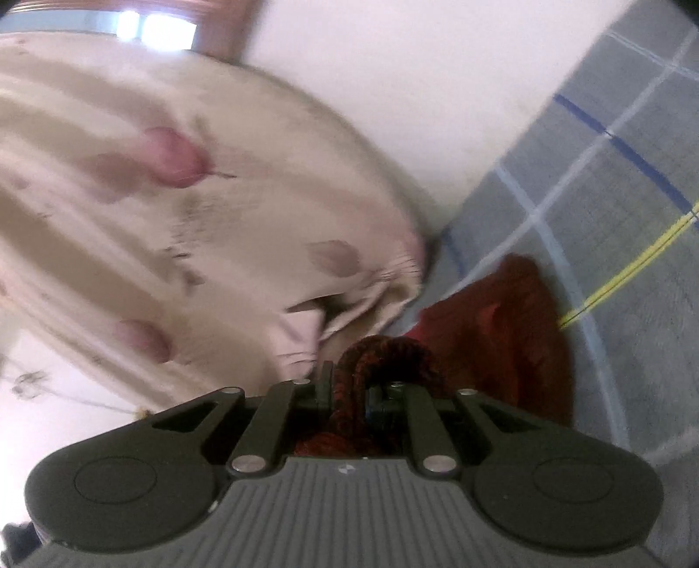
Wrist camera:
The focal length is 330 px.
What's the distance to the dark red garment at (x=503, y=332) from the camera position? In this image, the depth of the dark red garment at (x=503, y=332) is roughly 18.4 centimeters.
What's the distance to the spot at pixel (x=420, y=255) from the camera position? In this image, the depth of the spot at pixel (x=420, y=255) is roughly 38.3 centimeters.
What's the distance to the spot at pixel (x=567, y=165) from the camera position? In this image, the depth of the spot at pixel (x=567, y=165) is roughly 21.8 centimeters.
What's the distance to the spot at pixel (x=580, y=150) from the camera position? In this image, the depth of the spot at pixel (x=580, y=150) is roughly 20.4 centimeters.
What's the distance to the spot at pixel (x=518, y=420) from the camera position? In this image, the depth of the spot at pixel (x=518, y=420) is roughly 6.6 centimeters.
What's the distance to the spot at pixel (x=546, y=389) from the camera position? In this image, the depth of the spot at pixel (x=546, y=389) is roughly 16.0 centimeters.
